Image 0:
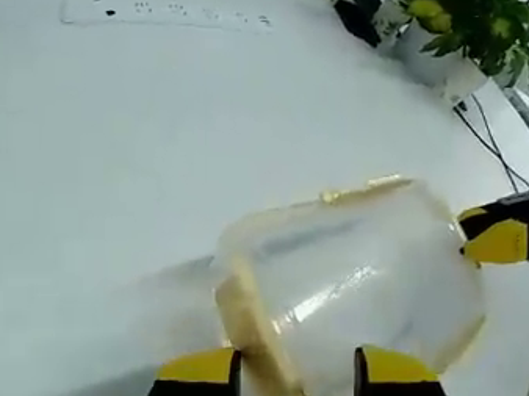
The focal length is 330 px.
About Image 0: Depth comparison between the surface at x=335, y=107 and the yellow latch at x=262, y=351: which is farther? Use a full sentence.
Of the pair the surface at x=335, y=107 and the yellow latch at x=262, y=351, the one farther out is the surface at x=335, y=107.

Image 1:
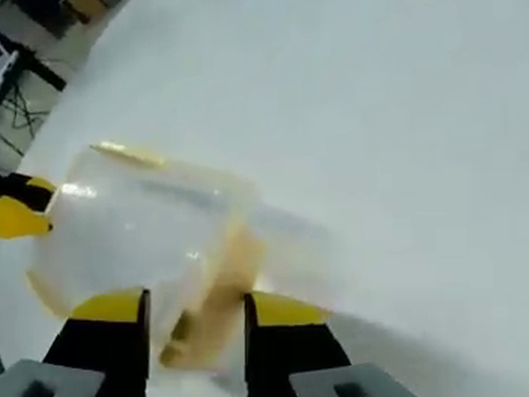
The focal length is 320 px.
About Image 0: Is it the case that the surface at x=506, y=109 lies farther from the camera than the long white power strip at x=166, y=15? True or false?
true

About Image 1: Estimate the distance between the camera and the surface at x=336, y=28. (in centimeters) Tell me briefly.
The surface at x=336, y=28 sits 24.7 centimeters from the camera.

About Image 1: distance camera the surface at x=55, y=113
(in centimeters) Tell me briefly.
The camera depth at the surface at x=55, y=113 is 56.2 centimeters.

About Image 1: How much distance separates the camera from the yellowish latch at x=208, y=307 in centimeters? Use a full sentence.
Measured from the camera, the yellowish latch at x=208, y=307 is 12.5 centimeters away.

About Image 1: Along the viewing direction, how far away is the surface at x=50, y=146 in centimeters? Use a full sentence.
The distance from the camera to the surface at x=50, y=146 is 48.2 centimeters.

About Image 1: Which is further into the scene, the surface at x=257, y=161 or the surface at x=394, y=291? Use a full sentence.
Of the pair the surface at x=257, y=161 and the surface at x=394, y=291, the one farther out is the surface at x=257, y=161.

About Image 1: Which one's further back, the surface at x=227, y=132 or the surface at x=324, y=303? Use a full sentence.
Out of the surface at x=227, y=132 and the surface at x=324, y=303, the one further from the camera is the surface at x=227, y=132.

